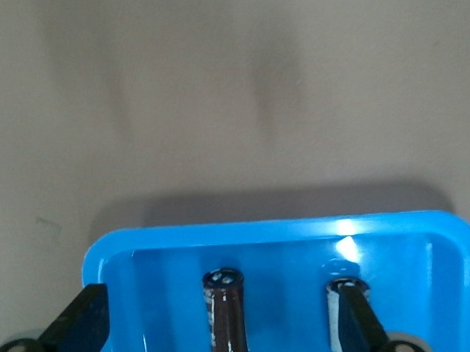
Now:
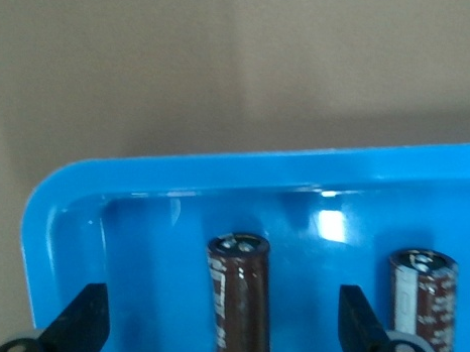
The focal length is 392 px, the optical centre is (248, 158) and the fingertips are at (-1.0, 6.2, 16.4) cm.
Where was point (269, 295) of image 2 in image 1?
[244, 311]
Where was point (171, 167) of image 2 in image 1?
[176, 236]
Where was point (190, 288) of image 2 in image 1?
[191, 308]
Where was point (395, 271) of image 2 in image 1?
[328, 295]
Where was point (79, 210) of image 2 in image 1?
[118, 260]
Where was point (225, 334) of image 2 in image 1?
[215, 337]
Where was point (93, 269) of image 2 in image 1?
[127, 297]
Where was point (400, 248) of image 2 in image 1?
[335, 277]
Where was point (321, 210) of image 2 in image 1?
[280, 254]
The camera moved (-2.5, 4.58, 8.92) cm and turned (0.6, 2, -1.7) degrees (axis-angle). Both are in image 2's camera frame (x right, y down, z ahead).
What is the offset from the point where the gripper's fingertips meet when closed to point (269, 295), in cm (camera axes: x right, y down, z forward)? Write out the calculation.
In image 1: (244, 311)
Lens distortion: small
With the camera's turn undone = (244, 311) rotated by (-0.6, -2, 1.7) degrees = (226, 316)
Disparity in x = 226 - 269 = -43 px
Pixels from centre = 226 - 248 = -22 px
Depth = (focal length * move right - pixels from centre * move ahead) / disparity = (392 * (-2.5) - (-22) * 8.92) / (-43) = (-980 - (-196.24)) / (-43) = -783.76 / (-43) = 18.2 cm
Right of the camera = (x - centre x) * depth / focal length = (269 - 248) * 18.2 / 392 = 1.0 cm
Down from the camera = (y - centre y) * depth / focal length = (295 - 158) * 18.2 / 392 = 6.4 cm
From the fingertips = (right, down, depth) - fingertips = (1.0, 6.4, 18.2) - (-1.0, 6.2, 16.4) = (2.0, 0.2, 1.8) cm
Would closing now pinch that exact spot? no
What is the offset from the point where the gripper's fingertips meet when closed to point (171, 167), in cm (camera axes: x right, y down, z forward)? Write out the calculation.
In image 1: (176, 236)
Lens distortion: small
With the camera's turn undone = (176, 236) rotated by (-0.6, -2, 1.7) degrees = (159, 238)
Disparity in y = 238 - 167 = 71 px
Pixels from centre = 238 - 158 = 80 px
Depth = (focal length * move down - pixels from centre * move ahead) / disparity = (392 * 4.58 - 80 * 8.92) / 71 = (1795.36 - 713.6) / 71 = 1081.76 / 71 = 15.2 cm
Right of the camera = (x - centre x) * depth / focal length = (171 - 248) * 15.2 / 392 = -3.0 cm
Down from the camera = (y - centre y) * depth / focal length = (167 - 158) * 15.2 / 392 = 0.3 cm
From the fingertips = (right, down, depth) - fingertips = (-3.0, 0.3, 15.2) - (-1.0, 6.2, 16.4) = (-2.0, -5.9, -1.2) cm
Would closing now pinch that exact spot? no
